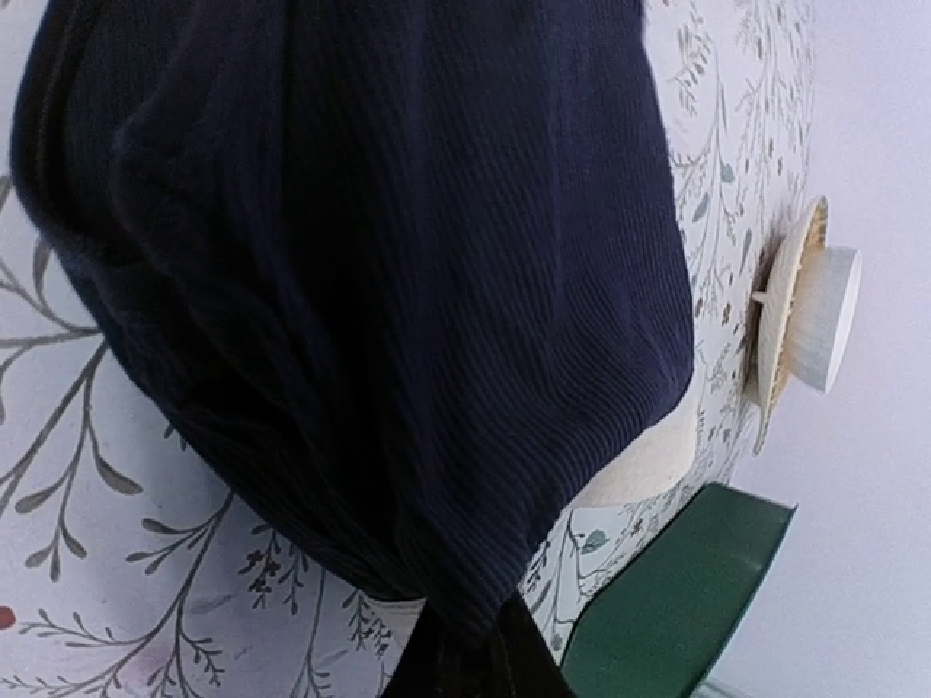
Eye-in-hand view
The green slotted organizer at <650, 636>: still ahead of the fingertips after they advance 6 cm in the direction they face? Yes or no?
yes
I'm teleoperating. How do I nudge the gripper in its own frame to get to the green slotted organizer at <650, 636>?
10.0 cm to the right / 15.5 cm down / 7.6 cm forward
